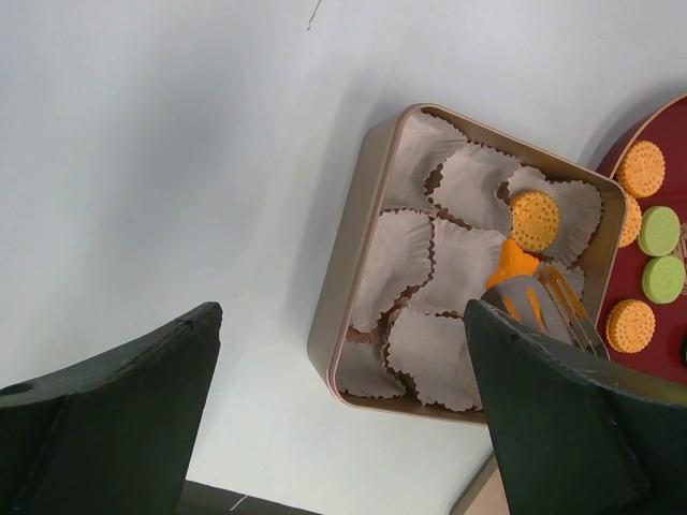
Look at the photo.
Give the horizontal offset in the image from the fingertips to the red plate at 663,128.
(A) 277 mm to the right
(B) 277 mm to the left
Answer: (A) 277 mm to the right
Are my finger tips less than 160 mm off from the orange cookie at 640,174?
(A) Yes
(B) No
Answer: (B) No
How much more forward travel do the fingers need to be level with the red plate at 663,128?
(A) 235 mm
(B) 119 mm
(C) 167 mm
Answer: (A) 235 mm
